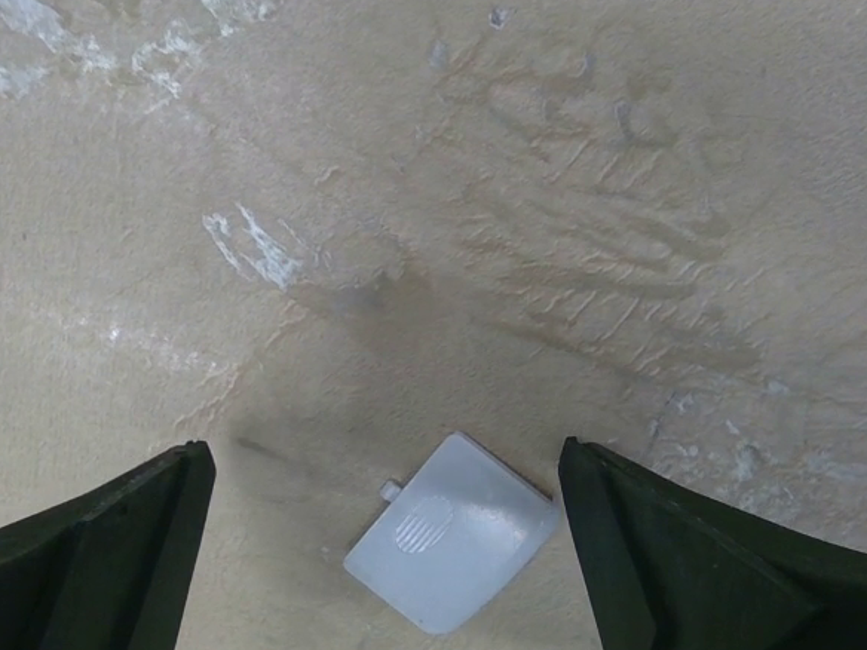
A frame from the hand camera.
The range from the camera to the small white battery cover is 6in.
